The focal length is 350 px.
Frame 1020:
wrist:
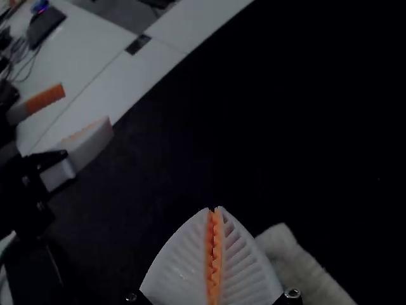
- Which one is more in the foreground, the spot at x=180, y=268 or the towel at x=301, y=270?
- the spot at x=180, y=268
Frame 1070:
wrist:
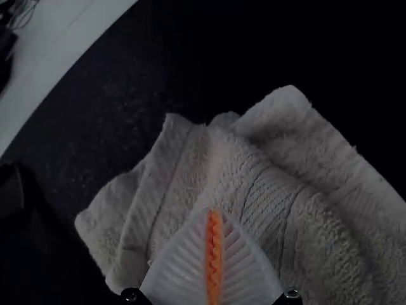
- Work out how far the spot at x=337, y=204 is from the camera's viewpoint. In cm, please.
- 15.1 cm
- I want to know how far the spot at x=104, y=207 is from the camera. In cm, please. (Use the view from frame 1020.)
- 39.1 cm
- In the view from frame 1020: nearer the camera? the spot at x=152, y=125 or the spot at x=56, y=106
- the spot at x=152, y=125
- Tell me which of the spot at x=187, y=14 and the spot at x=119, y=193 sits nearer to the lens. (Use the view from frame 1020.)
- the spot at x=119, y=193
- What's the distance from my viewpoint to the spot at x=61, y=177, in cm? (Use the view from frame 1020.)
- 18.3 cm
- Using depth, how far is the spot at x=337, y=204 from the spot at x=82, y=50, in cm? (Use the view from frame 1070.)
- 38.6 cm
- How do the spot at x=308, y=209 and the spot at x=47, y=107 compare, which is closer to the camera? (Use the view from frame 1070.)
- the spot at x=308, y=209
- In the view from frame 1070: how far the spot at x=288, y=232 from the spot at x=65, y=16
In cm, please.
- 61.4 cm
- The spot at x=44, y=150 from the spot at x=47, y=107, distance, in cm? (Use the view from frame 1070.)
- 7.3 cm
